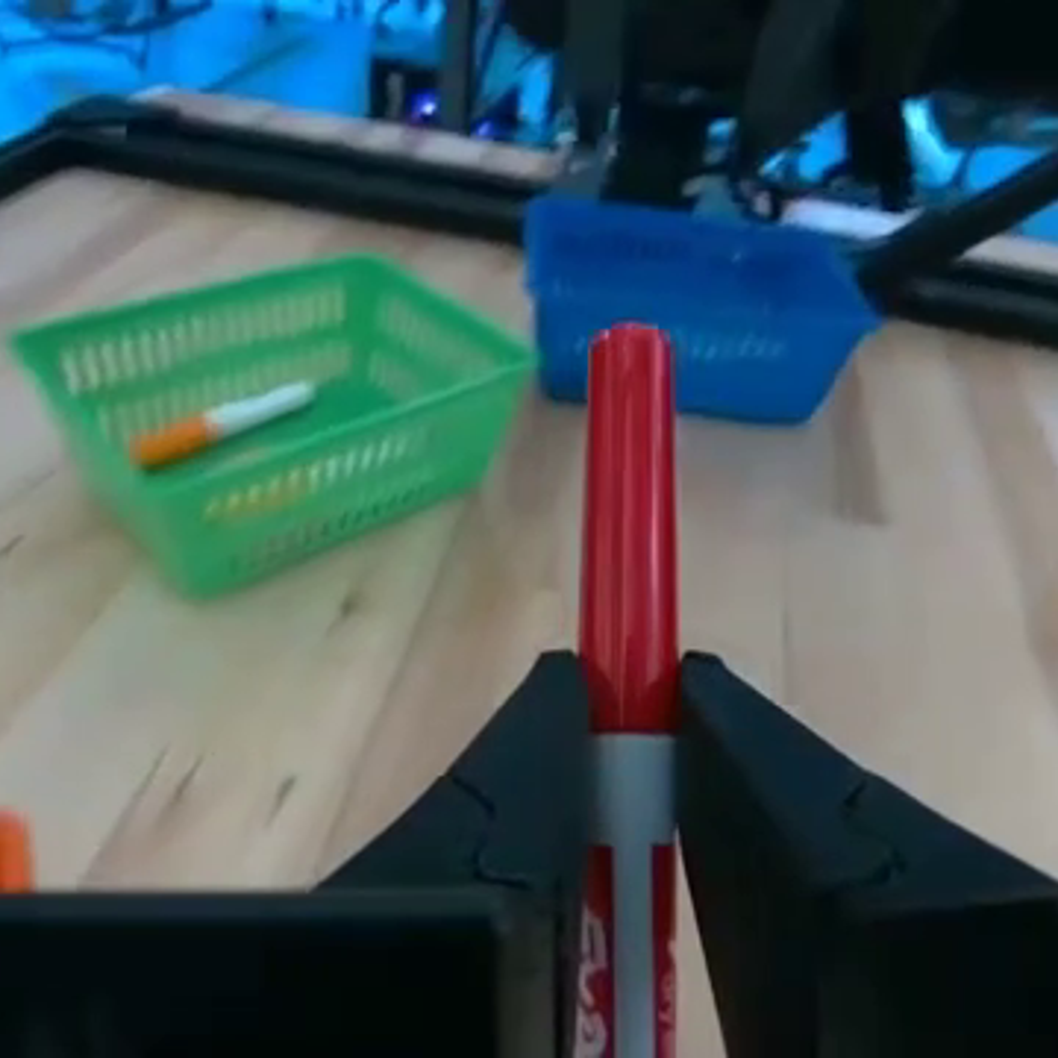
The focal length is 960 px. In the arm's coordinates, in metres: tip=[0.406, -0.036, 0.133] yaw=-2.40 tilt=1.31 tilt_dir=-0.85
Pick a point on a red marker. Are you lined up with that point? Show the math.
Red marker: at (627, 530)
Going straight down, the gripper lands at: (634, 704)
Gap right in the picture ≈ -0.003 m
Gap up in the picture ≈ 0.007 m
Picture right, in the arm's axes = (cos(yaw), sin(yaw)) = (cos(-2.40), sin(-2.40)) = (-0.737, -0.675)
Picture up, in the arm's axes = (-sin(yaw), cos(yaw)) = (0.675, -0.737)
Move = gap right × picture right + gap up × picture up = -0.003 × (-0.737, -0.675) + 0.007 × (0.675, -0.737) = (0.007, -0.003) m
Target = tip + move = (0.406, -0.036) + (0.007, -0.003) = (0.413, -0.039) m
Distance to move = √(0.007² + (-0.003)²) = 0.008 m
Lined up (within 0.02 m)? 0.008 < 0.02, so yes
